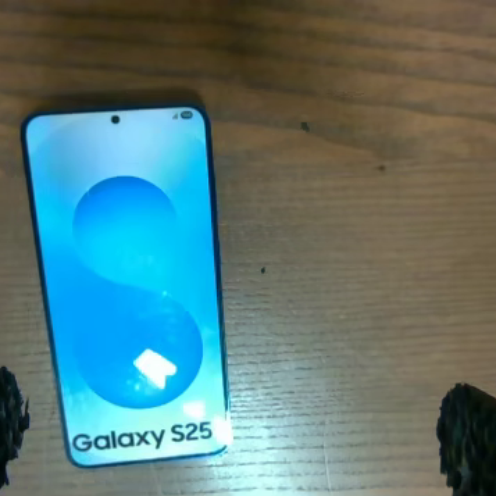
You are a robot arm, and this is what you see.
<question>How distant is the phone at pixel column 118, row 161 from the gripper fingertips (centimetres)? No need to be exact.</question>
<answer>12</answer>
